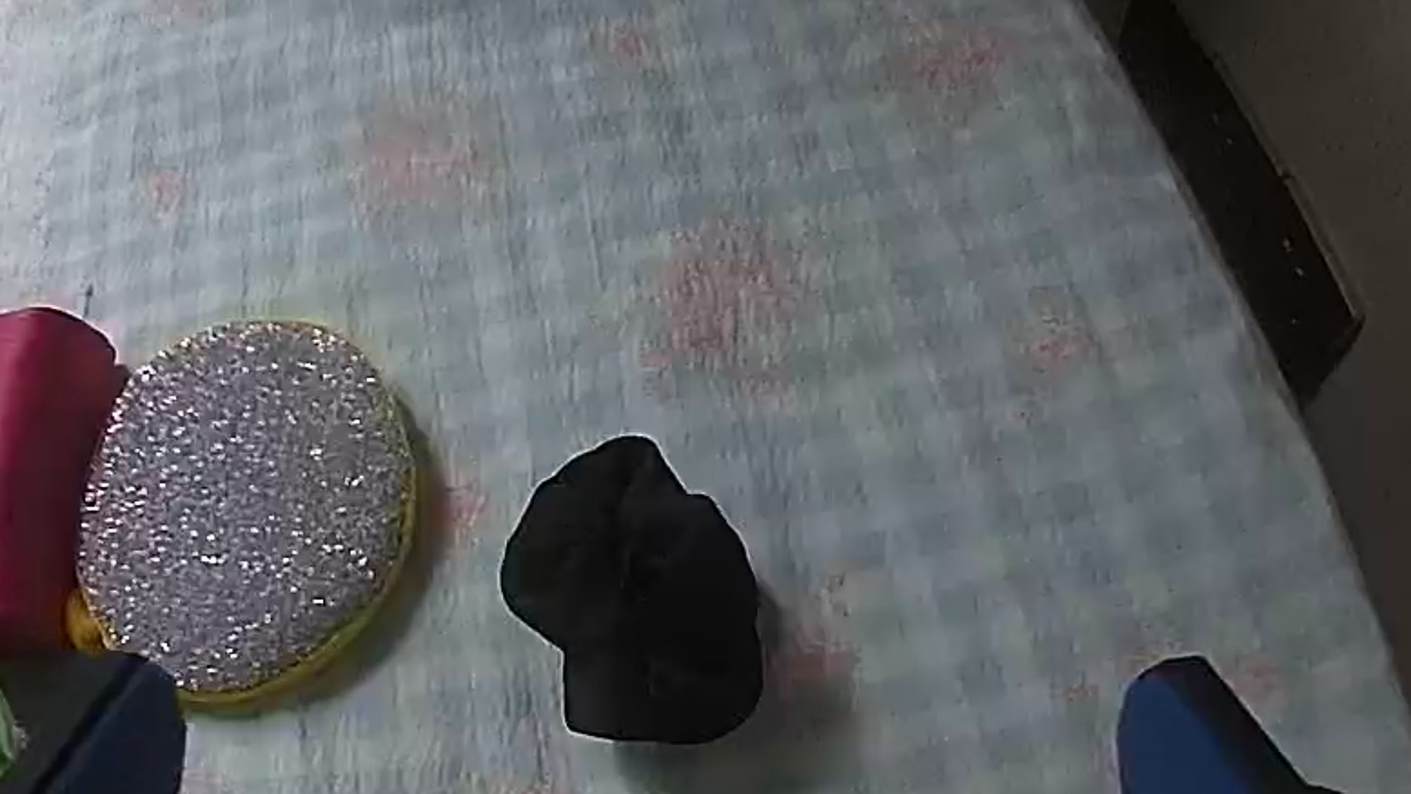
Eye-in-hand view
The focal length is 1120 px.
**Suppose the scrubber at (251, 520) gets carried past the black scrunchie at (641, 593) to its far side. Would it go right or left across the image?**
right

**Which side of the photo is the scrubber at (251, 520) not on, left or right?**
right

